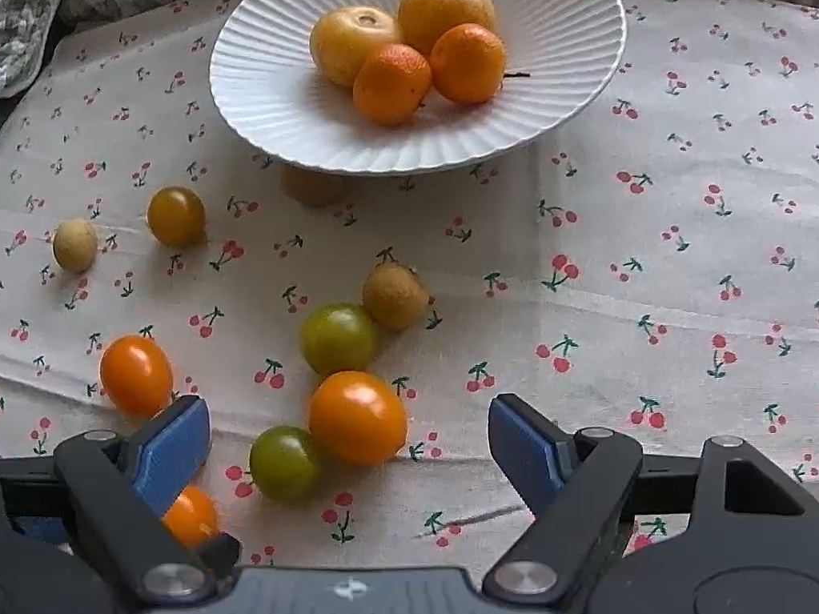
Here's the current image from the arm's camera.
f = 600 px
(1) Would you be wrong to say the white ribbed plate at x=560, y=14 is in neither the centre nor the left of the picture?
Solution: no
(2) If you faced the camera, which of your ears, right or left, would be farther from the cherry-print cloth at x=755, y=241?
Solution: right
